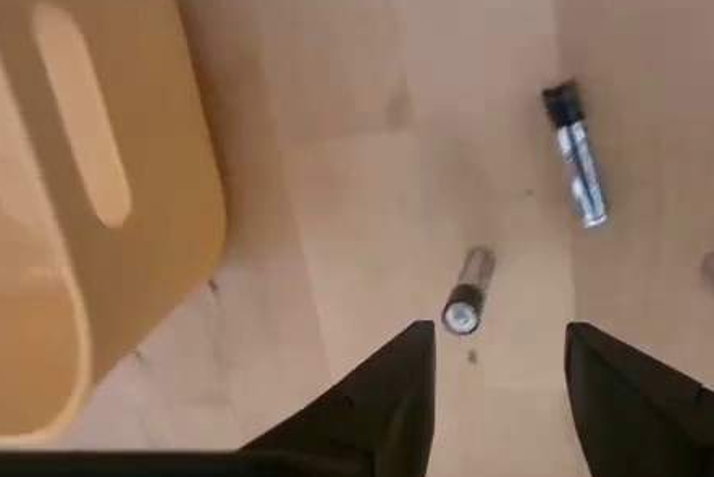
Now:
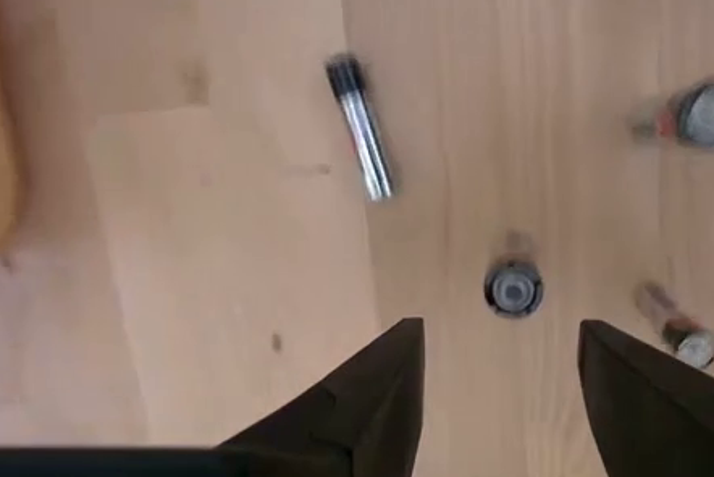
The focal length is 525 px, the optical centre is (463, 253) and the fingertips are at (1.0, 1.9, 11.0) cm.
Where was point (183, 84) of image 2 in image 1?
[383, 112]
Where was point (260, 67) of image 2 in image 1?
[467, 92]
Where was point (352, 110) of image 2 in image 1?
[571, 139]
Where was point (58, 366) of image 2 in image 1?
[261, 374]
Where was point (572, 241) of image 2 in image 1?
out of view
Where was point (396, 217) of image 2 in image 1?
[605, 241]
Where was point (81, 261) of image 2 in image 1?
[282, 278]
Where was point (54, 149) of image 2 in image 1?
[254, 173]
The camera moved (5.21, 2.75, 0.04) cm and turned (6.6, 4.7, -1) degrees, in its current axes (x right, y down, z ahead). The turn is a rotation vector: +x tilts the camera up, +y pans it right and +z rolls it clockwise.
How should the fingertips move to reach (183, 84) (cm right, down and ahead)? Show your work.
Match in image 1: (383, 112)
Lens distortion: small
Without the rotation = (383, 112) rotated by (-6.6, -4.7, 1) degrees = (343, 172)
Disparity in x = 343 − 183 = 160 px
Pixels from centre = 343 − 463 = -120 px
Depth = (focal length × move right − pixels from centre × move ahead) / disparity = (525 × 5.21 − (-120) × 0.04) / 160 = (2735.25 − (-4.8)) / 160 = 2740.05 / 160 = 17.1 cm
Right of the camera = (x − centre x) × depth / focal length = (183 − 463) × 17.1 / 525 = -9.1 cm
Down from the camera = (y − centre y) × depth / focal length = (84 − 253) × 17.1 / 525 = -5.5 cm
From the fingertips = (right, down, depth) − fingertips = (-9.1, -5.5, 17.1) − (1.0, 1.9, 11.0) = (-10.1, -7.4, 6.1) cm
Between the fingers? no
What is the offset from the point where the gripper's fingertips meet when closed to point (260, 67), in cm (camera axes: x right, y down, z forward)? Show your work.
Match in image 1: (467, 92)
Lens distortion: small
Without the rotation = (467, 92) rotated by (-6.6, -4.7, 1) degrees = (427, 156)
Disparity in x = 427 − 260 = 167 px
Pixels from centre = 427 − 463 = -36 px
Depth = (focal length × move right − pixels from centre × move ahead) / disparity = (525 × 5.21 − (-36) × 0.04) / 167 = (2735.25 − (-1.44)) / 167 = 2736.69 / 167 = 16.4 cm
Right of the camera = (x − centre x) × depth / focal length = (260 − 463) × 16.4 / 525 = -6.3 cm
Down from the camera = (y − centre y) × depth / focal length = (67 − 253) × 16.4 / 525 = -5.8 cm
From the fingertips = (right, down, depth) − fingertips = (-6.3, -5.8, 16.4) − (1.0, 1.9, 11.0) = (-7.3, -7.7, 5.4) cm
Between the fingers? no
